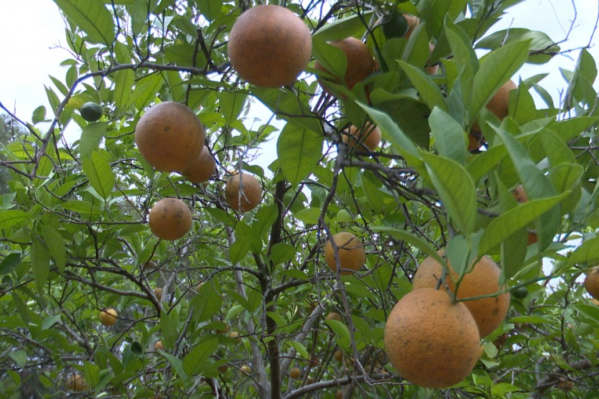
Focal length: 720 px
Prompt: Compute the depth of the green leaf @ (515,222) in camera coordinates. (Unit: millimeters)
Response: around 495 mm

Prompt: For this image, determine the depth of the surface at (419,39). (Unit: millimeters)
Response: around 669 mm

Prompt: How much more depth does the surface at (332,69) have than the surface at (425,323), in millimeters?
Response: around 164 mm

